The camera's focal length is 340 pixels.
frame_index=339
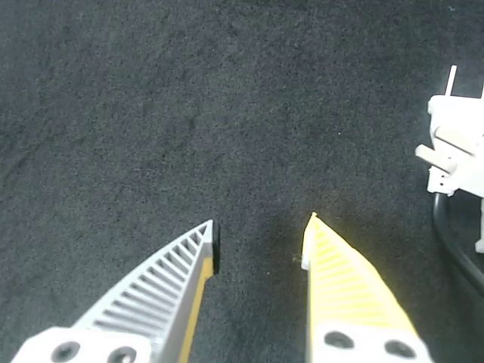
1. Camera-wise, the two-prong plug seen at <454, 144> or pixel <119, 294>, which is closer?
Pixel <119, 294>
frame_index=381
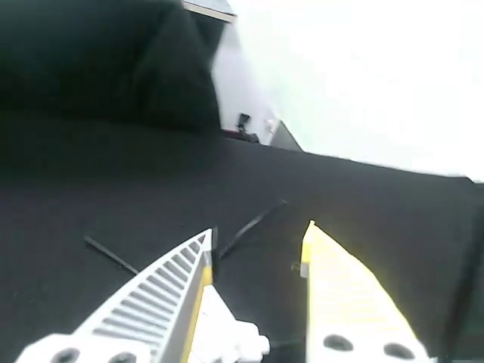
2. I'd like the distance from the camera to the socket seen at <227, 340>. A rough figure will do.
25cm
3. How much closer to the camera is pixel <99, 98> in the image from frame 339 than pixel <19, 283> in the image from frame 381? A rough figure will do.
7cm
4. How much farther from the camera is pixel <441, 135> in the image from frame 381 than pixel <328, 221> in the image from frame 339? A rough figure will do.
63cm
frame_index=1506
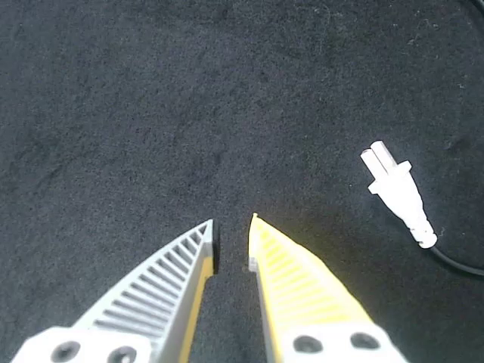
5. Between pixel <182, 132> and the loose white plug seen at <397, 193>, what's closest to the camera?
The loose white plug seen at <397, 193>
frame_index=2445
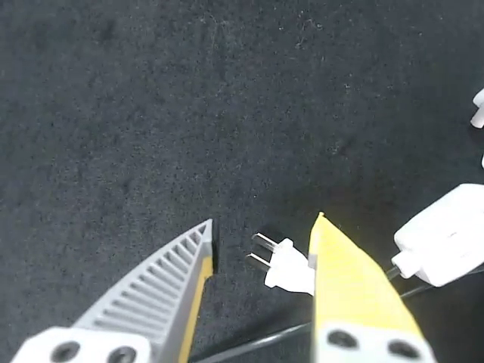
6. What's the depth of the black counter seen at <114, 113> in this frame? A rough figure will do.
19cm
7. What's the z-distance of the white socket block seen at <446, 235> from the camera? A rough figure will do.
16cm
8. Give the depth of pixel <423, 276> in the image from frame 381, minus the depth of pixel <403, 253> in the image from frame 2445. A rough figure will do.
23cm
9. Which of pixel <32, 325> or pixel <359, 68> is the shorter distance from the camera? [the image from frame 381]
Pixel <32, 325>
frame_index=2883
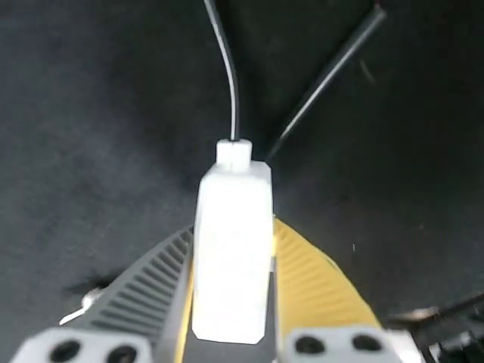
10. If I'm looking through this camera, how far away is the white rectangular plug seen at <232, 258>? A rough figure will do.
10cm
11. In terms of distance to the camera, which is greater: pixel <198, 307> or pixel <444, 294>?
Pixel <444, 294>
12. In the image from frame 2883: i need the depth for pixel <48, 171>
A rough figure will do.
11cm
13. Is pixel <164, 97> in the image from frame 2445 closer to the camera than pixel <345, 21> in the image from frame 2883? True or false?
False
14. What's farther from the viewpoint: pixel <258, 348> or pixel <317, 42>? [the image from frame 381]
Pixel <317, 42>
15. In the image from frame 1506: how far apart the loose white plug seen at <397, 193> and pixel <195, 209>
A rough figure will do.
10cm
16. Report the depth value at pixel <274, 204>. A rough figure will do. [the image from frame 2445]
18cm
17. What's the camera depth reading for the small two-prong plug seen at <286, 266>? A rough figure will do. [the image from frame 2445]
17cm
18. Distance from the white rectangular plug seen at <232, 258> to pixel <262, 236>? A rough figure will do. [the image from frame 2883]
1cm
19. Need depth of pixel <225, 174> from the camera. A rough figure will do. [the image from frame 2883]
10cm
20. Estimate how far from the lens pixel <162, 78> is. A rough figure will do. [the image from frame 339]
18cm
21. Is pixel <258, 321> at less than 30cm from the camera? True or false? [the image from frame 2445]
True
